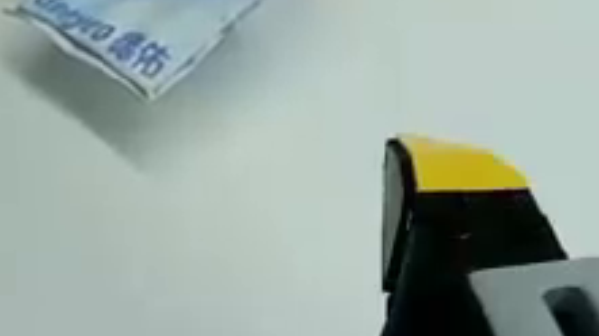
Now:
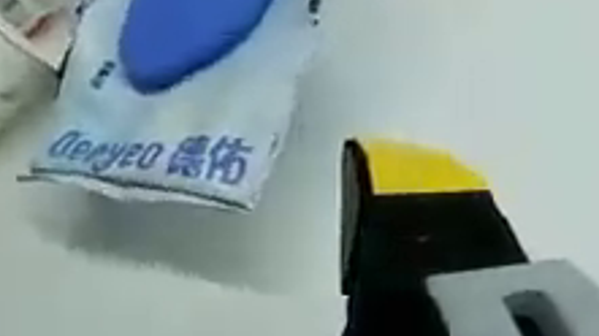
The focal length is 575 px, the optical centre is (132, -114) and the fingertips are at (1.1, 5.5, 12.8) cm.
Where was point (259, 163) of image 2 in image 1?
[172, 70]
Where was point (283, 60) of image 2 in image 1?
[222, 8]
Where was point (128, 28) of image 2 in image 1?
out of view
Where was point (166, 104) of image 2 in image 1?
[131, 0]
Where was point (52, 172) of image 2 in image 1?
[31, 15]
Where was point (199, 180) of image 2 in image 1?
[126, 64]
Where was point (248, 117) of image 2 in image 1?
[178, 35]
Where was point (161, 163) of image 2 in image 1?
[107, 41]
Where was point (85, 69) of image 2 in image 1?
out of view
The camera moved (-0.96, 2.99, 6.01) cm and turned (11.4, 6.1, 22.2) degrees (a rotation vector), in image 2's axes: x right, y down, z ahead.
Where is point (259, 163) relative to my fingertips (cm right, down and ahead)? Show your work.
In image 1: (172, 70)
Lens distortion: too large to triangulate
Estimated depth ≈ 16.2 cm
Right of the camera ≈ 4.0 cm
Down from the camera ≈ 8.7 cm
Offset = (right, down, depth) - fingertips = (4.0, 8.7, 16.2) - (1.1, 5.5, 12.8) = (2.9, 3.2, 3.4) cm
Is that point where the fingertips would close? no
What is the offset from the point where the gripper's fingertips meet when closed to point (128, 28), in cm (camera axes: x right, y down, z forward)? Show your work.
In image 1: out of view, so can't triangulate
Estimated depth ≈ 25.0 cm
Right of the camera = (x - centre x) × depth / focal length = (128 - 132) × 25.0 / 575 = -0.2 cm
Down from the camera = (y - centre y) × depth / focal length = (28 - (-114)) × 25.0 / 575 = 6.2 cm
Offset = (right, down, depth) - fingertips = (-0.2, 6.2, 25.0) - (1.1, 5.5, 12.8) = (-1.3, 0.7, 12.2) cm
Is that point where the fingertips would close? no
